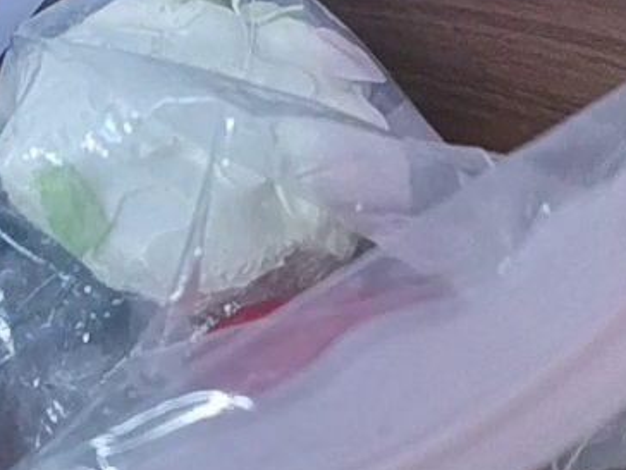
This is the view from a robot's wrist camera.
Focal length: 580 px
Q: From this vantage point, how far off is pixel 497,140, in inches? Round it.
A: 7 in
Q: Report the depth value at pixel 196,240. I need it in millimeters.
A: 144 mm
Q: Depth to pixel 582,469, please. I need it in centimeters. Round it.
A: 13 cm
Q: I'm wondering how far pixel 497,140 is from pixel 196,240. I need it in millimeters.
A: 106 mm
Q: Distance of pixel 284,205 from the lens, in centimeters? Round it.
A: 15 cm
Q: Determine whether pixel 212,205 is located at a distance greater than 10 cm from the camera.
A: Yep
